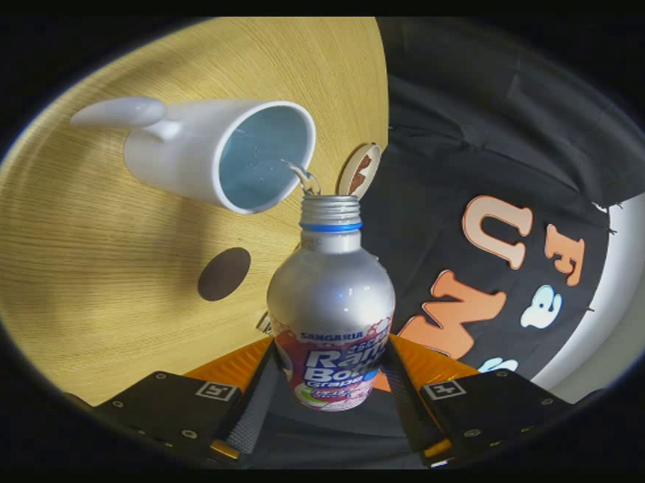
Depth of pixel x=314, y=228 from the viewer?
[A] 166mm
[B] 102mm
[B] 102mm
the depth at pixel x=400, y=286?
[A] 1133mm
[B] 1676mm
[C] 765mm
[C] 765mm
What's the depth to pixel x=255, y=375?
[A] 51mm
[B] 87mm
[B] 87mm
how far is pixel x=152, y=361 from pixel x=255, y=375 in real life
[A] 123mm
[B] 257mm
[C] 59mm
[B] 257mm
